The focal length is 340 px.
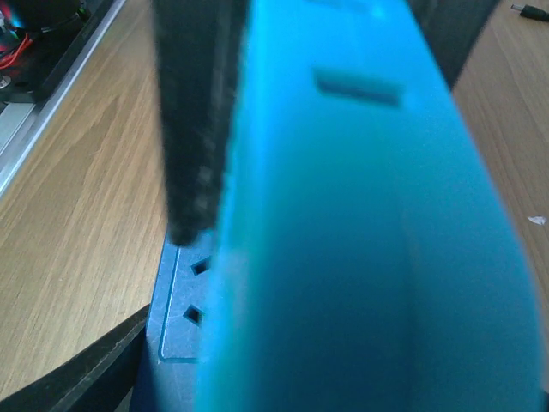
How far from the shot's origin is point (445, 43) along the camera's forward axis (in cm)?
4.0

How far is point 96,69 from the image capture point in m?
0.28

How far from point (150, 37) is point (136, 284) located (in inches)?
9.33

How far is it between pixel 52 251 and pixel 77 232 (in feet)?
0.05

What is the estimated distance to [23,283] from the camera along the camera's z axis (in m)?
0.18

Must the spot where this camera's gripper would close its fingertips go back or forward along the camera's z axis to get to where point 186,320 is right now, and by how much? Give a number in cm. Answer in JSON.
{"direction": "back", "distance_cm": 2.0}

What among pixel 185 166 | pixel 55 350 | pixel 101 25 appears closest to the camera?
pixel 185 166

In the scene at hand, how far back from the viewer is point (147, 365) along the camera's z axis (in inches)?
2.53

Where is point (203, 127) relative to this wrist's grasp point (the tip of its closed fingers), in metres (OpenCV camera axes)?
(-0.009, -0.042, -0.058)

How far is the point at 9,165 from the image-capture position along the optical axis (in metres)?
0.22

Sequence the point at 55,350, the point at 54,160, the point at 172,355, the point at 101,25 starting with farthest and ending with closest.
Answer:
the point at 101,25
the point at 54,160
the point at 55,350
the point at 172,355

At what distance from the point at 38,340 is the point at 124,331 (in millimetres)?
126

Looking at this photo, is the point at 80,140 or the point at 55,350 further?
the point at 80,140

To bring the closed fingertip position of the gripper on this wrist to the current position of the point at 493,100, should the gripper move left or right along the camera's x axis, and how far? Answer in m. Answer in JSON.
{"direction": "right", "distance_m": 0.158}

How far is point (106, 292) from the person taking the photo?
17.2 cm

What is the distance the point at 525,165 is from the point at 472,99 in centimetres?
6.3

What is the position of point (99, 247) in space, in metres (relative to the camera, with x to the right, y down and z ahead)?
(-0.098, 0.022, 0.186)

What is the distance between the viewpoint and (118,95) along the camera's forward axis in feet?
0.85

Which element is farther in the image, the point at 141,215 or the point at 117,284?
the point at 141,215

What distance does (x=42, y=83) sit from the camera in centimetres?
25.7

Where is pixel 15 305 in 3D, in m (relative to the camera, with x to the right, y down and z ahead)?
(-0.132, 0.050, 0.169)

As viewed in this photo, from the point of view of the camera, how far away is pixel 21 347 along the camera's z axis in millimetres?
158

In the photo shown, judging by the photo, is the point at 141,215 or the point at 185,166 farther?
the point at 141,215

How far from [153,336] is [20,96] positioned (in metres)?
0.27

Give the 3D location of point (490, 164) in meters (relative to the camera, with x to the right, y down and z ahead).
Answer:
(0.135, -0.027, 0.209)

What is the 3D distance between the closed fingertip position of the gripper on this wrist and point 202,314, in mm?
27

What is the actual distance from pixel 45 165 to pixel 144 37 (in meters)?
0.15
